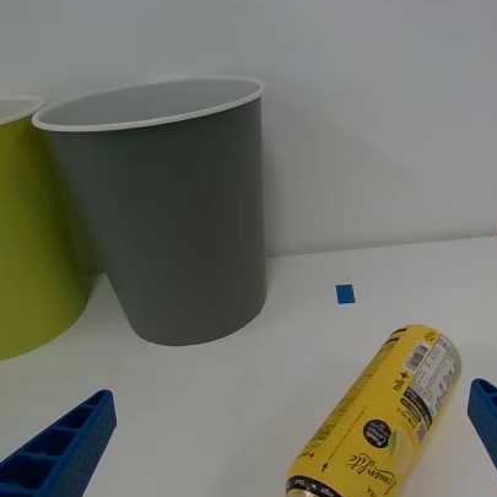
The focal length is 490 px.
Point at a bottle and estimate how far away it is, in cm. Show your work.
Pixel: (374, 437)
Endpoints: (313, 435), (402, 483)
Size in the image = √((402 - 313)² + (483 - 435)²) = 101 px
Actual size ≈ 6.1 cm
Distance from the camera = focal length × actual size / size in the image = 490 × 6.1 / 101 = 29.6 cm
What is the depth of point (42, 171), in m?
0.462
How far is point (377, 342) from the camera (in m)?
0.469
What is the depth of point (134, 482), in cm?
35.4
